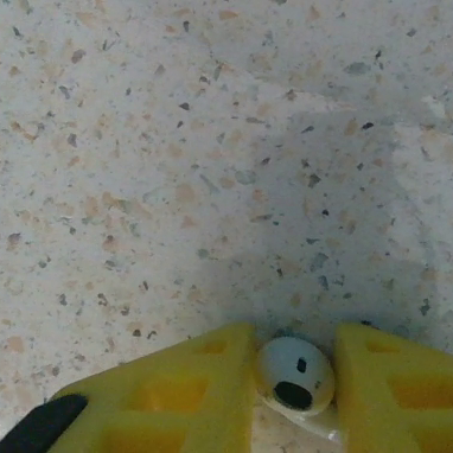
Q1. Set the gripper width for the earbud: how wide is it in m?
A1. about 0.014 meters

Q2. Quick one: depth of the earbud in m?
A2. about 0.085 meters

